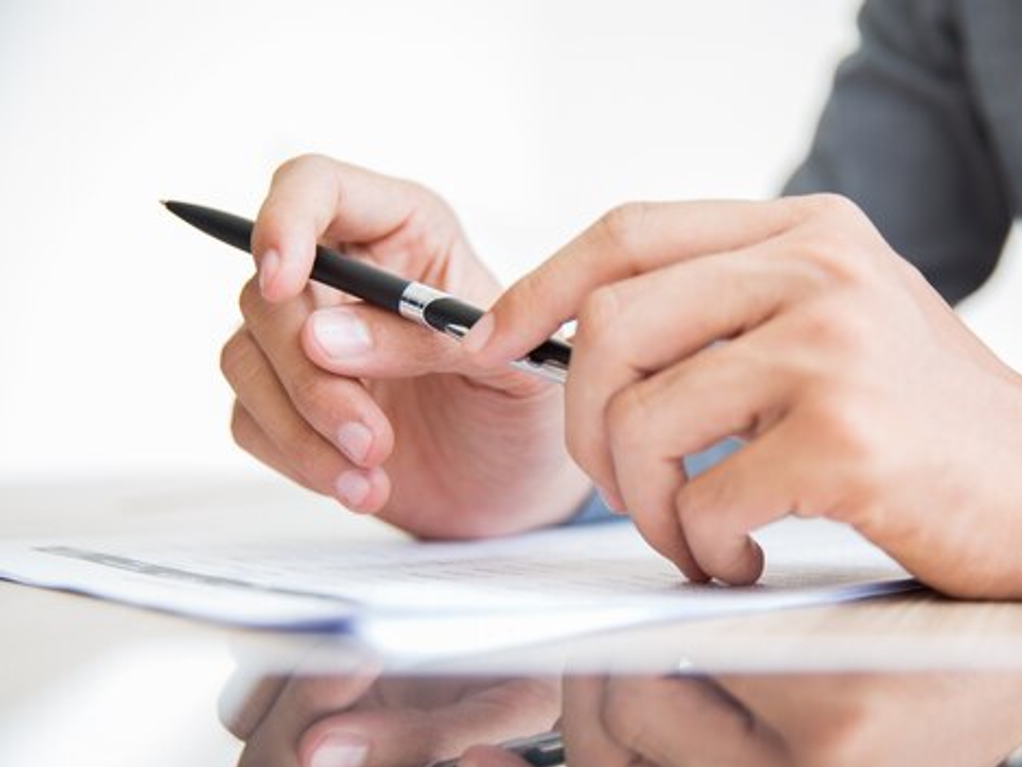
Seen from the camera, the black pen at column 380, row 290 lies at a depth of 51 cm.
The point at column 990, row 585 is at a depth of 45 cm.
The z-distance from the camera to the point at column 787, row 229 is 46 cm.
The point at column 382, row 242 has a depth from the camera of 60 cm.
